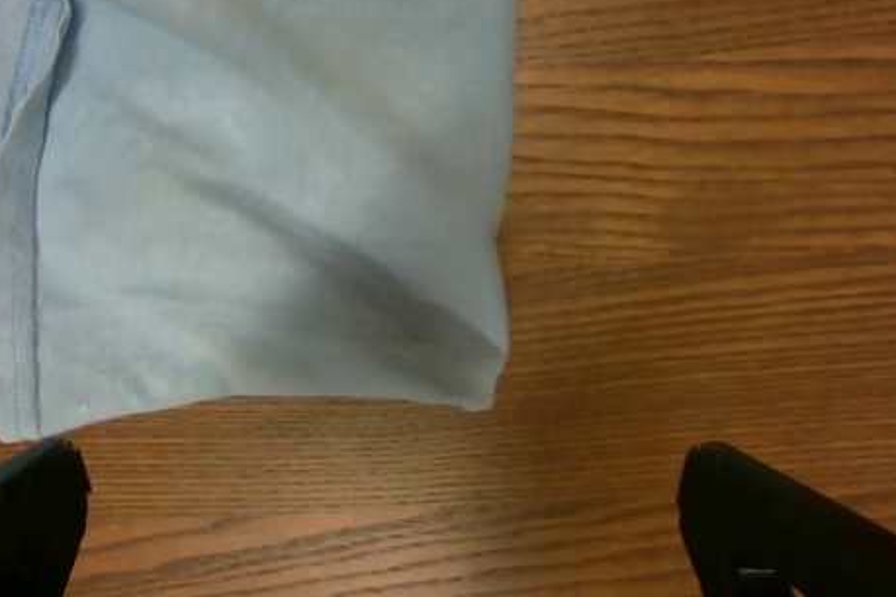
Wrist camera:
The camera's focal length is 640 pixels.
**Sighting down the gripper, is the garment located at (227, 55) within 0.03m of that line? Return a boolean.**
False

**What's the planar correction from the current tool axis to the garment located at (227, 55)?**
56mm left / 37mm up

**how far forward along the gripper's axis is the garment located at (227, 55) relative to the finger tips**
163mm

